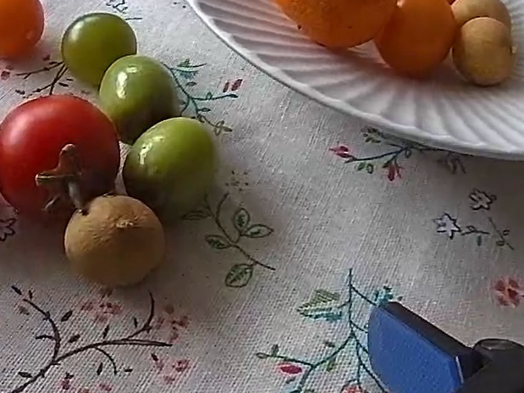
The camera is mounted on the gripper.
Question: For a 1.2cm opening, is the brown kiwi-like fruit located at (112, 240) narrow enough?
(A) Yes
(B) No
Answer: B

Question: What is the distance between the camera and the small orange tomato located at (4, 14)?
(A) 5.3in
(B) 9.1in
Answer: B

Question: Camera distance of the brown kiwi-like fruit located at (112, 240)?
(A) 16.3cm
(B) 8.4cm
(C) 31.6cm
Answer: A

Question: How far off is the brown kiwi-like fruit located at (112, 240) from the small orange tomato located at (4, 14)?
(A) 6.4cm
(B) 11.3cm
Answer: B

